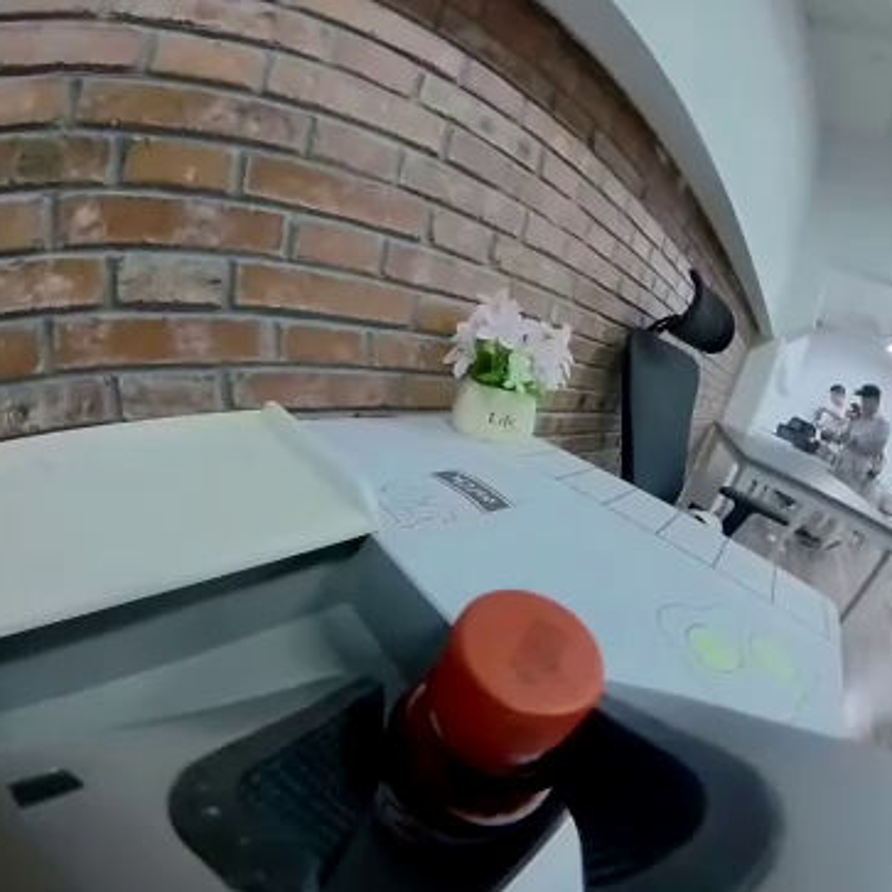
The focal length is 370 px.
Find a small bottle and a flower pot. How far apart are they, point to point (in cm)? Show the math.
Small bottle: at (514, 679), depth ≈ 7.6 cm
Flower pot: at (487, 414), depth ≈ 50.9 cm
Offset across the image ≈ 16.2 cm
Depth offset = 50.9 − 7.6 = 43.3 cm
Distance = √(offset across the image² + depth offset²) = √(16.2² + 43.3²) = 46.2 cm
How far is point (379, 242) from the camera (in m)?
0.406
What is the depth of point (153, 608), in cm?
11.4
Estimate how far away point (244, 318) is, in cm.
35.4
